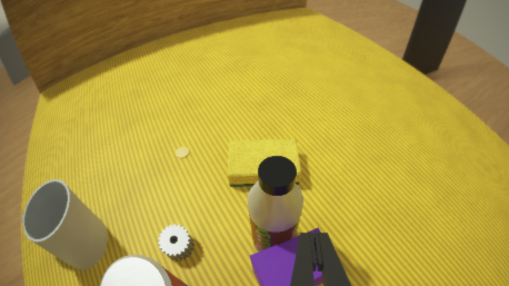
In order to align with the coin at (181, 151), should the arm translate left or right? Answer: I'd say left.
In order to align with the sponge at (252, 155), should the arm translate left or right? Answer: I'd say left.
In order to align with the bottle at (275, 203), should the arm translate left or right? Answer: I'd say left.
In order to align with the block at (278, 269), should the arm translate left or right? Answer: I'd say left.
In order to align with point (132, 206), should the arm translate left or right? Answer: I'd say left.
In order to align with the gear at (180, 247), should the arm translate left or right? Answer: I'd say left.
